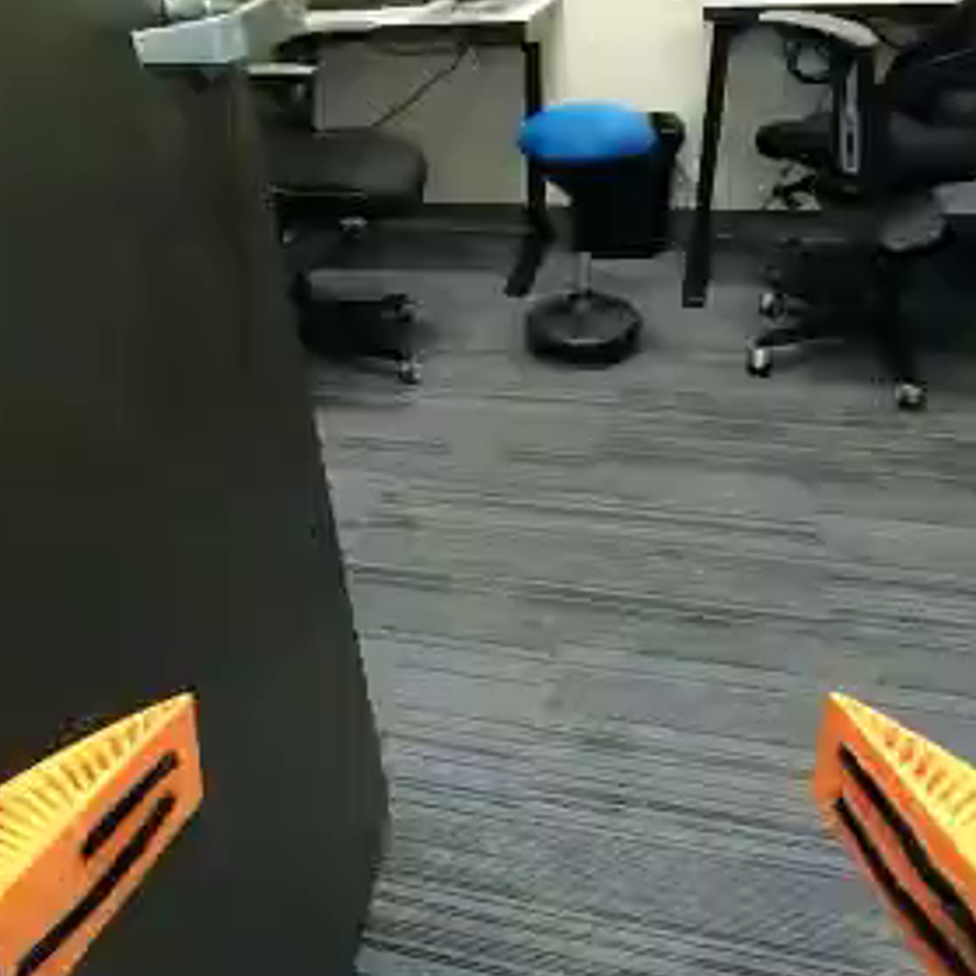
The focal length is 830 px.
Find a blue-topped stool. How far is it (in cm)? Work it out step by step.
Location: (610, 155)
Opposite edges: (567, 357), (608, 102)
Size in pixels = √((608 − 567)² + (357 − 102)²) = 258 px
True size ≈ 60.9 cm
Depth = focal length × true size ÷ size in pixels = 830 × 60.9 ÷ 258 = 195.9 cm
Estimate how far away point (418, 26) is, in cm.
220.1
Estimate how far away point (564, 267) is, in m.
2.780
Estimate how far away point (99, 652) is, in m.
0.446
